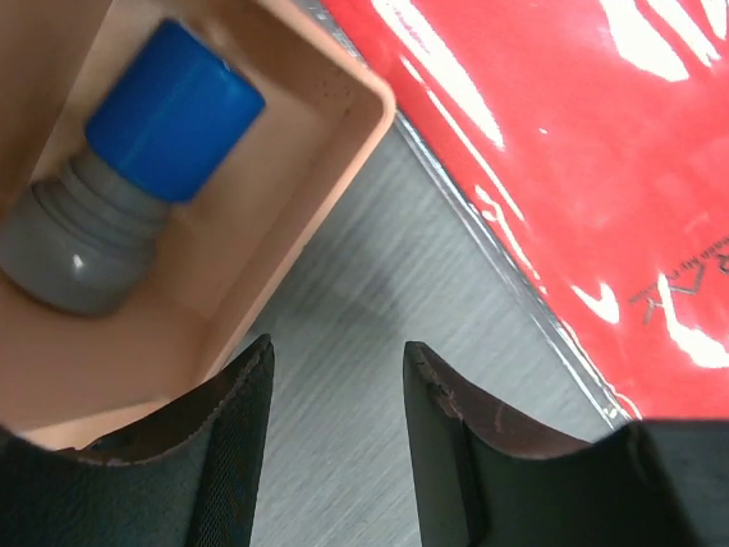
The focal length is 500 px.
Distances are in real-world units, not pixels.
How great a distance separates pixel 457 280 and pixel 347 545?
121mm

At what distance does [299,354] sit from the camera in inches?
6.27

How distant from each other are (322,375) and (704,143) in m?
0.13

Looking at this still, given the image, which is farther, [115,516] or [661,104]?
[661,104]

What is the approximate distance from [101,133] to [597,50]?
0.410ft

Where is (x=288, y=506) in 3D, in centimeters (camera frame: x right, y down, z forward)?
(-2.9, 8.8, 18.6)

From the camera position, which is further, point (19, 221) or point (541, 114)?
point (541, 114)

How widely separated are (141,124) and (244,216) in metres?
0.04

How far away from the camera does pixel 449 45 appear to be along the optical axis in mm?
127

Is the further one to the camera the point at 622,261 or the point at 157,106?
the point at 622,261

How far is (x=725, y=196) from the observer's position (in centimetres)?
15.1

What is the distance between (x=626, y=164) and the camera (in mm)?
145

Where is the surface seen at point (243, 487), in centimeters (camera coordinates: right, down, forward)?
(-2.4, 4.3, 9.9)

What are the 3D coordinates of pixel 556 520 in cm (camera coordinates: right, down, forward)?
(2.0, 2.6, 5.2)

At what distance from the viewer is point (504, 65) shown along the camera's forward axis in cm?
13.1

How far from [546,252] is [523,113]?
0.04 m

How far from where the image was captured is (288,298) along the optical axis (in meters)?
0.15

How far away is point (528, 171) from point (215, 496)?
115 mm

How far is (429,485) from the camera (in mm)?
104

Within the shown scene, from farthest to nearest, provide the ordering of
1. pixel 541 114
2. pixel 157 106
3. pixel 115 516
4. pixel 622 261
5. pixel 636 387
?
pixel 636 387 → pixel 622 261 → pixel 541 114 → pixel 157 106 → pixel 115 516

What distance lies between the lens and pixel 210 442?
74 mm

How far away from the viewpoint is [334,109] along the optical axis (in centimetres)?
13.0

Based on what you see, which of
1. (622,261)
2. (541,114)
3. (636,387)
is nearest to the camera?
(541,114)
